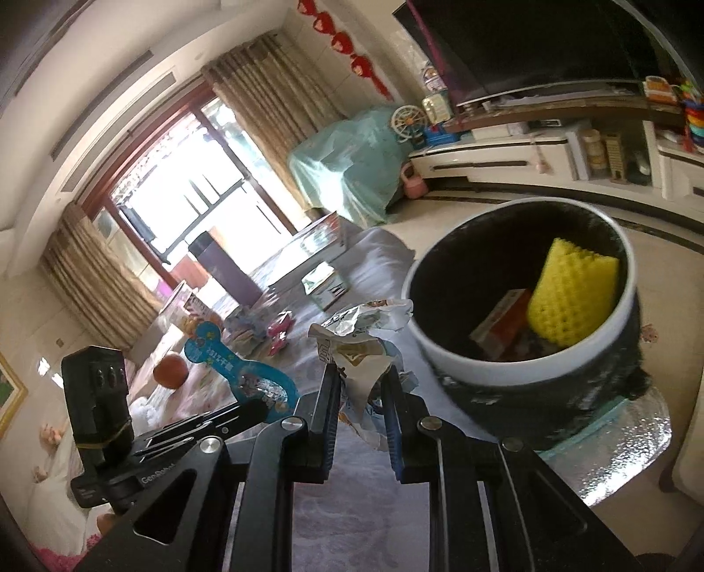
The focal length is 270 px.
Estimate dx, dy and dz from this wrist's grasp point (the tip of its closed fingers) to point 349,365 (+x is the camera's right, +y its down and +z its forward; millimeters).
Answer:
(-4, -9, -13)

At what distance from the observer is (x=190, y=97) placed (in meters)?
1.634

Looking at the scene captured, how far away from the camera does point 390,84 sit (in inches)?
56.39

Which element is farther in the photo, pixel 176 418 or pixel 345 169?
pixel 345 169

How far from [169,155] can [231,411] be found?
3580 mm

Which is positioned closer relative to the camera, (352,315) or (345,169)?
(352,315)

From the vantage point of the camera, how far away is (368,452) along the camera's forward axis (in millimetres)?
162

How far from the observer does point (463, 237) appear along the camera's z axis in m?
0.260

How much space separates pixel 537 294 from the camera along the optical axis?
0.580 ft

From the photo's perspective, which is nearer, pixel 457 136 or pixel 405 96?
pixel 457 136

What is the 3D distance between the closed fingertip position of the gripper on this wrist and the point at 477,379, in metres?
0.072

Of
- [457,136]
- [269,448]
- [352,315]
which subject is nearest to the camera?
[269,448]

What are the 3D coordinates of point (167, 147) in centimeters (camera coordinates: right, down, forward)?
(-212.3, -174.3, 211.9)

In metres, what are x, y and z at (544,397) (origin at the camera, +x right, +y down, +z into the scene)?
(0.103, 0.051, 0.115)

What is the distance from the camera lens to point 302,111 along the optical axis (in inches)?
80.69

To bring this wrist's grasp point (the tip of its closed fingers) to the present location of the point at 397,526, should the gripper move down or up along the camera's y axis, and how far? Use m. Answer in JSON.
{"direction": "down", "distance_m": 0.090}

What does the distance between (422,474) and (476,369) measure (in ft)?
0.291

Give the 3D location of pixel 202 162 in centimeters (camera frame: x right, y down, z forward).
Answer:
(-201.7, -183.4, 277.1)

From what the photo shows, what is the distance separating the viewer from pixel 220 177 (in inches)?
118.27

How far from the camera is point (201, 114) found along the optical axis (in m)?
1.798

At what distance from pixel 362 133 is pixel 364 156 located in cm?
25.4

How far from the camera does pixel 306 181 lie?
2115 mm

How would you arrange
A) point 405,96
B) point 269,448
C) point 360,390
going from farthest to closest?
point 405,96 > point 360,390 > point 269,448

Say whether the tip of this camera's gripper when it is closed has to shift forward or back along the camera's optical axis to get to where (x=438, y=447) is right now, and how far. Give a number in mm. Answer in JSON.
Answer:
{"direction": "back", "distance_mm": 61}

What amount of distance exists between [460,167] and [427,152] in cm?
25.3

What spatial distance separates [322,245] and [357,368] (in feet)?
1.211

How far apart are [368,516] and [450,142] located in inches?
64.44
